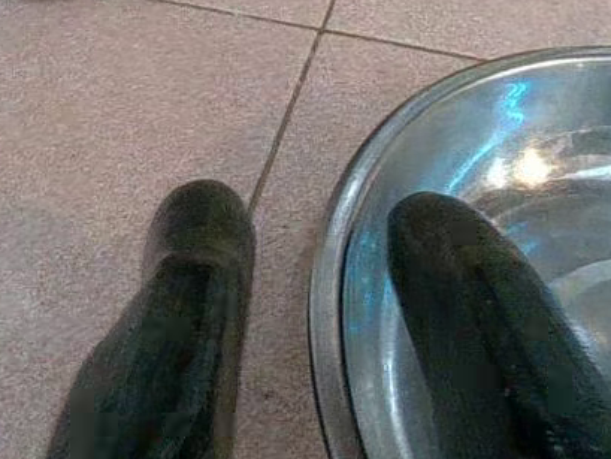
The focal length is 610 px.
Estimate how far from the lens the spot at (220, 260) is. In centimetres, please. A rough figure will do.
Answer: ~8 centimetres.
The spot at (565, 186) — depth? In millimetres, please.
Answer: ~162 millimetres.
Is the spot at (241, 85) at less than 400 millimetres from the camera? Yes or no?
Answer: Yes.
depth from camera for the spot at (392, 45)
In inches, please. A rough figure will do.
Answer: ~8 inches.
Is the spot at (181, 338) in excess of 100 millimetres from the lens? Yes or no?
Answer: No.
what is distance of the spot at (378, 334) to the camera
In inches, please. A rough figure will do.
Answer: ~5 inches.
